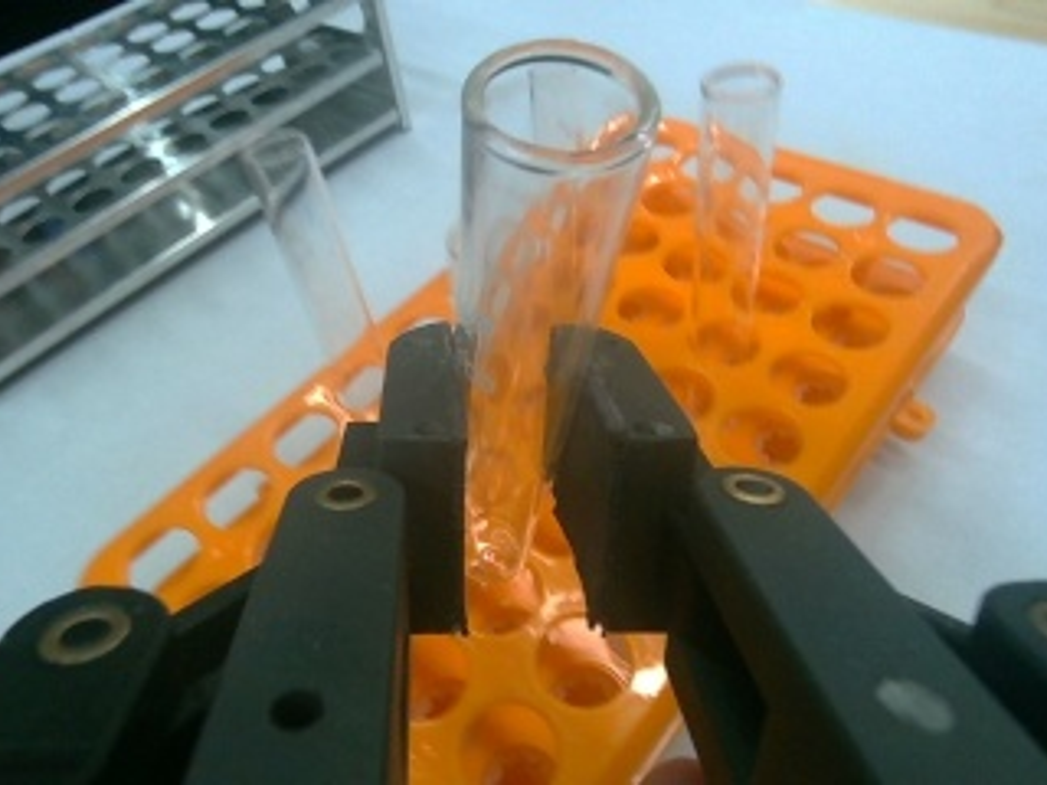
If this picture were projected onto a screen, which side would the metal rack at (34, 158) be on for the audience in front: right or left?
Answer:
Left
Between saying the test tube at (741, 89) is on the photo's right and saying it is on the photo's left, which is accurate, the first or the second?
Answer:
The first
